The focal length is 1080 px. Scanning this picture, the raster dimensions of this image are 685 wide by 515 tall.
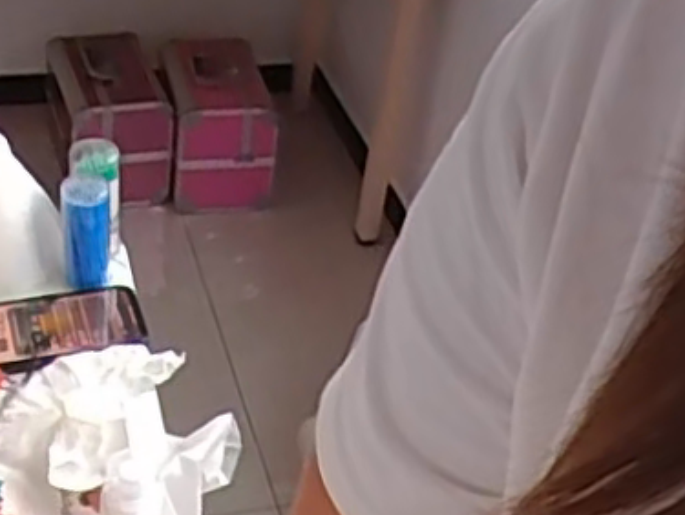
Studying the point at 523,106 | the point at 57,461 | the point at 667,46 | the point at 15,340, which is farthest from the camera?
the point at 15,340

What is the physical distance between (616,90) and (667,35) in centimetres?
1.6

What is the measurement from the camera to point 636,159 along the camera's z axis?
0.777ft

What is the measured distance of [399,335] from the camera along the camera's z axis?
13.45 inches

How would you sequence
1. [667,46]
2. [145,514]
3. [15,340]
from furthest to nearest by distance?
1. [15,340]
2. [145,514]
3. [667,46]

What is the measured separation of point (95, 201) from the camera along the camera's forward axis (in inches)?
34.54

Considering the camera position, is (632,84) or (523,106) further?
(523,106)

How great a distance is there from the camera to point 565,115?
0.254 metres

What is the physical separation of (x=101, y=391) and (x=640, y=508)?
638 mm

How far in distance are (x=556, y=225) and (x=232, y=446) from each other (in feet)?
1.786

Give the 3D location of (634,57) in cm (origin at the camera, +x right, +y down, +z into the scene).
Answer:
(6.4, -4.4, 24.0)

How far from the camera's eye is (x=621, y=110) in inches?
9.50

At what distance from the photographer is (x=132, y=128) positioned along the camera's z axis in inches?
83.25

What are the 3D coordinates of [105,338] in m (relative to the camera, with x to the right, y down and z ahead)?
(-0.196, 0.067, 0.884)

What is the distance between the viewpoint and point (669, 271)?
231 millimetres

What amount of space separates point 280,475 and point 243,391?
18.8 cm

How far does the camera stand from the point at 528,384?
0.269m

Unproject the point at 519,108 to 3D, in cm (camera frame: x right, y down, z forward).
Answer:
(4.4, -3.7, 27.2)

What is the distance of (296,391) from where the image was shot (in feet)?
6.479

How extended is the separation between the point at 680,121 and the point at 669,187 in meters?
0.014

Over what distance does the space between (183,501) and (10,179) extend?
344mm

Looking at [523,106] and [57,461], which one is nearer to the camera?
[523,106]

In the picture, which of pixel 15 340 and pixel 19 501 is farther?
pixel 15 340
